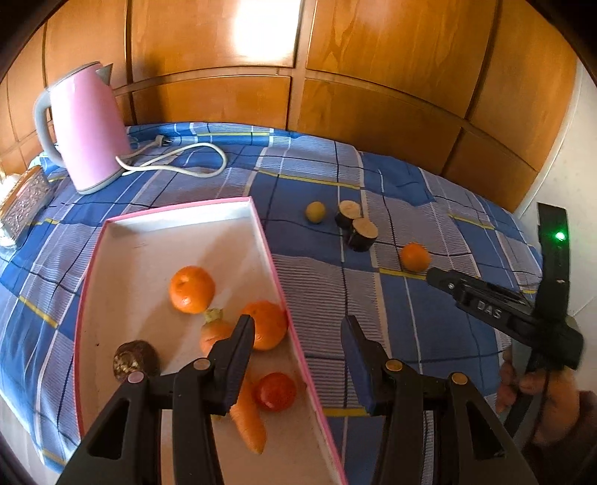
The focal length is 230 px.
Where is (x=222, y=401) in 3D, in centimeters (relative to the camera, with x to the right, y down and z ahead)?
(-2.5, 4.8, 6.4)

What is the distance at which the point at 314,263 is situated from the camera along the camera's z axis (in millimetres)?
243

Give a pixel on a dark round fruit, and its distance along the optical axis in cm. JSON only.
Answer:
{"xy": [134, 360], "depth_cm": 12.7}

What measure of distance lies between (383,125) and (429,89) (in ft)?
0.464

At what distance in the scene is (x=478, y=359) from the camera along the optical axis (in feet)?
0.608

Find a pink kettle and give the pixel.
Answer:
[85, 127]

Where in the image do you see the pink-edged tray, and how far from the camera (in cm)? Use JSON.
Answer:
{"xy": [272, 277], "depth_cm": 19.4}

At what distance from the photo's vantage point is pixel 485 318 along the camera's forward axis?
117mm

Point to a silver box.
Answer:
(22, 201)

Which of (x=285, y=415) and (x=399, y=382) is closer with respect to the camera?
(x=399, y=382)

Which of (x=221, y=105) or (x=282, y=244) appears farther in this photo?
(x=221, y=105)

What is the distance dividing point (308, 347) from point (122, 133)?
470 millimetres

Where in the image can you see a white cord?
(179, 164)

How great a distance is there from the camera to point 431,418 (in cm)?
14.6

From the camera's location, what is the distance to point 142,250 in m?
0.219

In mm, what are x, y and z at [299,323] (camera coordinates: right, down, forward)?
(3, 57, 200)

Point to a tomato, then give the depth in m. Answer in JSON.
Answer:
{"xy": [275, 391], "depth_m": 0.137}

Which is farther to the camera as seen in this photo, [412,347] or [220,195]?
[220,195]

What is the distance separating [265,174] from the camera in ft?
1.111

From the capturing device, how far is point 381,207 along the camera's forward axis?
0.330m

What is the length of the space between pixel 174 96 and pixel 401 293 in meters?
0.552

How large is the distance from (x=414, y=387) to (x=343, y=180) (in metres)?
0.342

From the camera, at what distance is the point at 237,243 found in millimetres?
244
